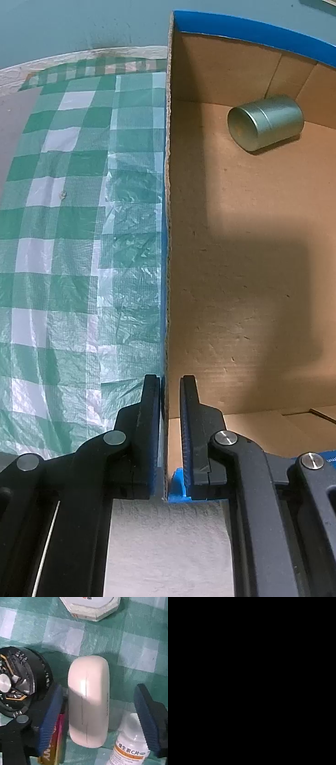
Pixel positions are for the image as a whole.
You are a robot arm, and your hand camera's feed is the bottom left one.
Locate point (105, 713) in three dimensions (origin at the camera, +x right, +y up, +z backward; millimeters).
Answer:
(15, -24, -122)

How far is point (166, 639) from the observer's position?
0.453ft

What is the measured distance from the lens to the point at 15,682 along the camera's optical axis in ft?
0.40

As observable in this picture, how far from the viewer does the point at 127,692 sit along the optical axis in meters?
0.15

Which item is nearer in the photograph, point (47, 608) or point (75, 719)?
point (75, 719)

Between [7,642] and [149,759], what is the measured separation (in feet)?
0.62

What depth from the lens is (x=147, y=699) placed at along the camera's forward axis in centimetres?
9.6

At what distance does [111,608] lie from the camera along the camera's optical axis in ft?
0.40

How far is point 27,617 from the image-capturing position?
5.80 inches

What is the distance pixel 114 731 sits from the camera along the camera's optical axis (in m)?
0.16

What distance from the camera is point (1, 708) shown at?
130 millimetres

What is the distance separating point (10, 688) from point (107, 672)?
0.07 metres

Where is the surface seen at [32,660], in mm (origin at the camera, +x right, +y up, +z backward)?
(-40, 15, -124)

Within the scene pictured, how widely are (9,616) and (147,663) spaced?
0.14 metres

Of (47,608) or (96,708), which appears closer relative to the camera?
(96,708)

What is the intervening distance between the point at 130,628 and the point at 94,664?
5.4 centimetres

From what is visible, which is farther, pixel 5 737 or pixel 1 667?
pixel 1 667
